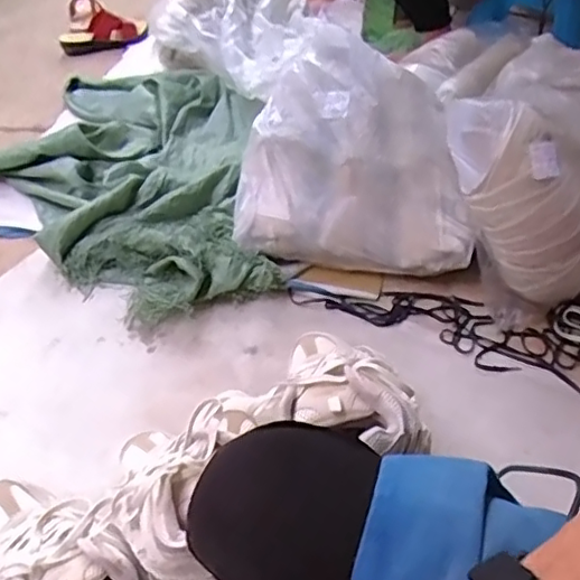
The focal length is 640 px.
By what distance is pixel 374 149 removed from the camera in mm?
1100

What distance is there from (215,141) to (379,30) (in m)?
0.716

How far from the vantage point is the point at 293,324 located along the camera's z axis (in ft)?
3.480

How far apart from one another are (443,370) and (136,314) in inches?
19.68

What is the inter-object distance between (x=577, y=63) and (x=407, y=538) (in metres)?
1.045

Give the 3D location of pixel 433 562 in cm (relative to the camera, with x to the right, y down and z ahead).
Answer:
(7.7, 14.6, 32.8)

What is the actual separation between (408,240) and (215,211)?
1.197 feet

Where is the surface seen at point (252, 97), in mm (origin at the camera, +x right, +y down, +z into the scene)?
(-83, -452, 1591)

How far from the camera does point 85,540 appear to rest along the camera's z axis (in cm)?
61.5

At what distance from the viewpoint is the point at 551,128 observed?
3.221 feet

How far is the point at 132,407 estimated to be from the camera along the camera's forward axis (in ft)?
3.126

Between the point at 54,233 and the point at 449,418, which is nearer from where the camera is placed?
the point at 449,418

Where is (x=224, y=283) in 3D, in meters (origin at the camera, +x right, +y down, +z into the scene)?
(-0.105, -0.008, 1.086)

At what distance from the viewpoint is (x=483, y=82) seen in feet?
4.572

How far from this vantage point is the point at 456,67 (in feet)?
4.550

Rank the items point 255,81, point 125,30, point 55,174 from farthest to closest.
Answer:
point 125,30 > point 255,81 > point 55,174

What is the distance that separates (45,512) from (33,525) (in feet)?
0.057

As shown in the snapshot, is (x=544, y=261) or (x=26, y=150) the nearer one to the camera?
(x=544, y=261)

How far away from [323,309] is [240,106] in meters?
0.695

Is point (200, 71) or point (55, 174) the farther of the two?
point (200, 71)

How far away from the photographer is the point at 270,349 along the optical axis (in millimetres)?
1036

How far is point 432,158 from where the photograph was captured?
1.110m

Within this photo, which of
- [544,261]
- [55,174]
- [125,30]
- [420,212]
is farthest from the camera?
[125,30]
